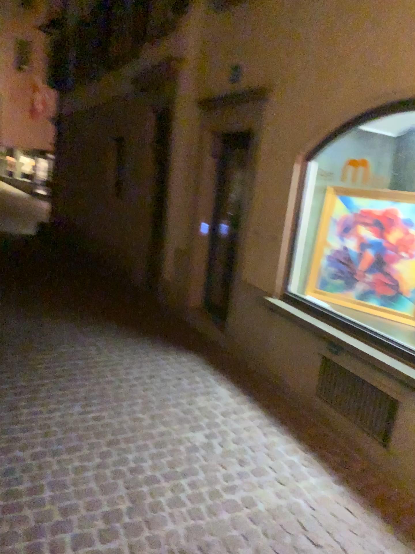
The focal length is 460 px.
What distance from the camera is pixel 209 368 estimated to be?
13.3 ft

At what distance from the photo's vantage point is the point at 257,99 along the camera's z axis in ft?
13.4

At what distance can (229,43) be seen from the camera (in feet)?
15.3

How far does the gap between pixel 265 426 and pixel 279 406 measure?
1.03 feet

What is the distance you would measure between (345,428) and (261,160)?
7.48ft

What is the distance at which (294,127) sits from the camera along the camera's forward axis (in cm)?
360

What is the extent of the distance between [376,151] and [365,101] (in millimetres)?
873

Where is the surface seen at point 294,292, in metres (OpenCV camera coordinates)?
(0.71, 0.17, 3.75)

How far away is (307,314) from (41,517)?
2145 mm

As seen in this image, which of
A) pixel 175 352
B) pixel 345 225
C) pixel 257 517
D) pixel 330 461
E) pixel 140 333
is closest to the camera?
pixel 257 517

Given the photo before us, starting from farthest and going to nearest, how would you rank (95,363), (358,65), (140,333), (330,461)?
1. (140,333)
2. (95,363)
3. (358,65)
4. (330,461)

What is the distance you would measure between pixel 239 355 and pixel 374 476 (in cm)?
183

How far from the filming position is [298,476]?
103 inches

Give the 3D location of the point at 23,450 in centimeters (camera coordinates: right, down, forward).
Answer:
(-106, 103, 268)

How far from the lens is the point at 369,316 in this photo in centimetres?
331

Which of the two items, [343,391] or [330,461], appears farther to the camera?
[343,391]

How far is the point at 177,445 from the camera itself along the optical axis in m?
2.82

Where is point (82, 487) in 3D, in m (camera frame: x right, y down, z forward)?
(-0.64, 1.11, 2.39)

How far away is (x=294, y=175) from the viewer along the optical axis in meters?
3.57

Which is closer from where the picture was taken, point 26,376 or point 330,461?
point 330,461

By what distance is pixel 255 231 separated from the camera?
13.7 feet

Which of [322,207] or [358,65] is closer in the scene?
[358,65]

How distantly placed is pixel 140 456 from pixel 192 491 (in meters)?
0.42
